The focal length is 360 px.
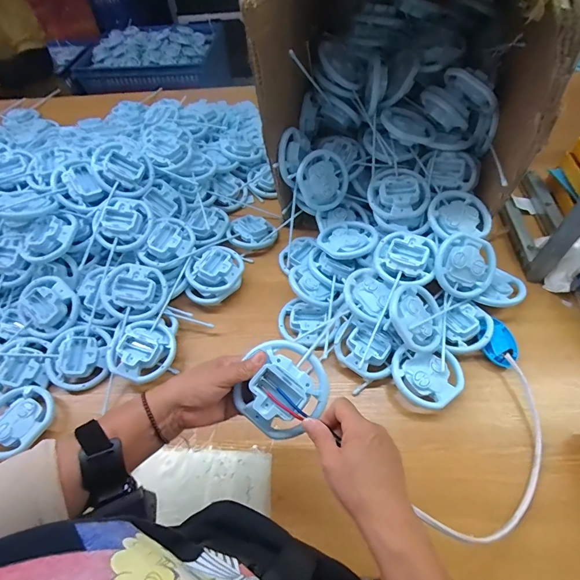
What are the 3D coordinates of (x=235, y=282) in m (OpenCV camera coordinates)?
(-0.099, -0.013, 0.644)

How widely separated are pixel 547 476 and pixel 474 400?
118 mm

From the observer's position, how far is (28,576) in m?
0.155

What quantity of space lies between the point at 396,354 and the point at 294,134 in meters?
0.416

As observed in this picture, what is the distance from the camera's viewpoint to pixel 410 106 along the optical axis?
652mm

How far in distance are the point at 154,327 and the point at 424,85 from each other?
638 millimetres

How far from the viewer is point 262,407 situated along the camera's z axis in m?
0.377

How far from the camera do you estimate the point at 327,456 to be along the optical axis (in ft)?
1.064

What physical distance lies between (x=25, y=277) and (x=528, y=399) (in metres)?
0.843

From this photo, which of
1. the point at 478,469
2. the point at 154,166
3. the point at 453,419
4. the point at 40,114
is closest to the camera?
the point at 478,469

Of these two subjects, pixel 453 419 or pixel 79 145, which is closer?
pixel 453 419

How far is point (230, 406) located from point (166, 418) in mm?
69

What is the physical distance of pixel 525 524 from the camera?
1.397 ft

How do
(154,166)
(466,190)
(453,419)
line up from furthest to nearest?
1. (154,166)
2. (466,190)
3. (453,419)

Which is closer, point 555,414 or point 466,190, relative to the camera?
point 555,414

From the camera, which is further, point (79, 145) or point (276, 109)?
point (79, 145)

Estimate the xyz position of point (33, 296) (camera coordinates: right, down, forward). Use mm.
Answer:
(-439, 11, 608)

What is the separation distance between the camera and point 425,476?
0.468 m

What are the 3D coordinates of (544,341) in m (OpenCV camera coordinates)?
(0.405, 0.082, 0.566)

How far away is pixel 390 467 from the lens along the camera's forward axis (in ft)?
0.993

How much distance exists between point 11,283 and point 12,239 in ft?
0.259

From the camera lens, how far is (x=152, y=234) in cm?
64.5

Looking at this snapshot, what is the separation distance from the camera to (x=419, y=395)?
0.506m
